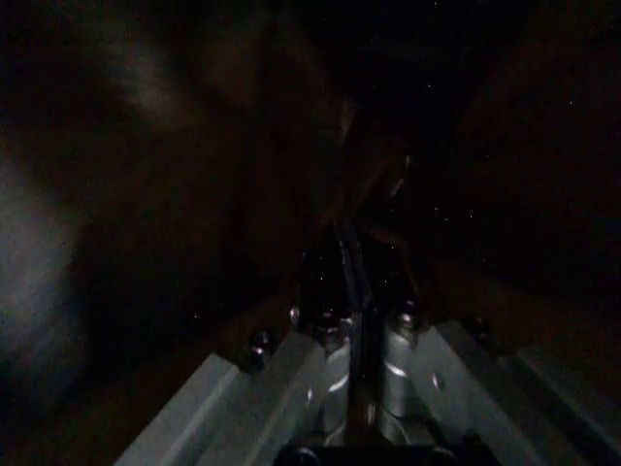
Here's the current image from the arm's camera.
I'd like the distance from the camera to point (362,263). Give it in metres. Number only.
0.112
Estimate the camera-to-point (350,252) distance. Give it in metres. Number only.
0.118
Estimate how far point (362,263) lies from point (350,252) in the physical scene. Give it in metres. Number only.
0.008
